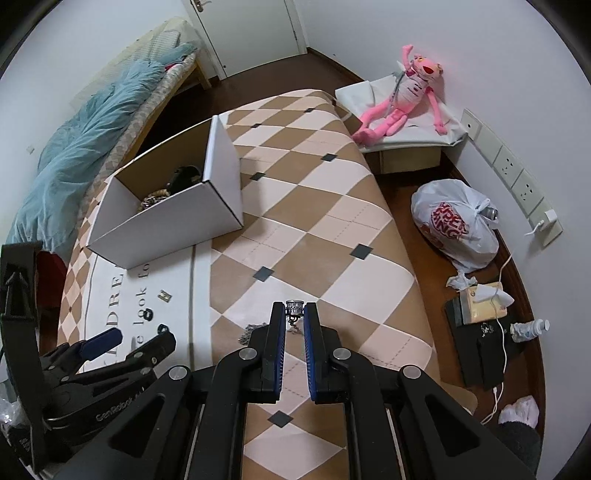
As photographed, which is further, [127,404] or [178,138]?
[178,138]

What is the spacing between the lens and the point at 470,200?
17.87 inches

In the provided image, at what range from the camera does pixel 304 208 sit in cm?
21.3

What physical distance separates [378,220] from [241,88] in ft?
6.265

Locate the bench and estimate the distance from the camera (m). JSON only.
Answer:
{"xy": [313, 229], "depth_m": 0.200}

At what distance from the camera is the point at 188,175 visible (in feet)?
0.841

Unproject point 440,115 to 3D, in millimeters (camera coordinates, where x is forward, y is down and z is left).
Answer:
(510, -426, -460)

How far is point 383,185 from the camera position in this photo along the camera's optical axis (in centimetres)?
72.9

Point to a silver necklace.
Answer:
(296,308)

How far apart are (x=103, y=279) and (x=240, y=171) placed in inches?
10.11

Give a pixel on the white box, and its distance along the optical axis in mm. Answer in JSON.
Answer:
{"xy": [166, 218], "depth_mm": 181}

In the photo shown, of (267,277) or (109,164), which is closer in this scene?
(267,277)

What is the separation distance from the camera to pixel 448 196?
508mm

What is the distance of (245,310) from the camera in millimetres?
181

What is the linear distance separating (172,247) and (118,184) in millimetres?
150

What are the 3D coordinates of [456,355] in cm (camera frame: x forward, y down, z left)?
(44.8, 27.9, -43.8)

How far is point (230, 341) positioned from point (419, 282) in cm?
56.5

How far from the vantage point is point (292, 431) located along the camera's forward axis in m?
0.129

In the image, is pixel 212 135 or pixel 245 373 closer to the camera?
pixel 245 373

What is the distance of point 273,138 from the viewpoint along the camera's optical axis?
0.914 feet
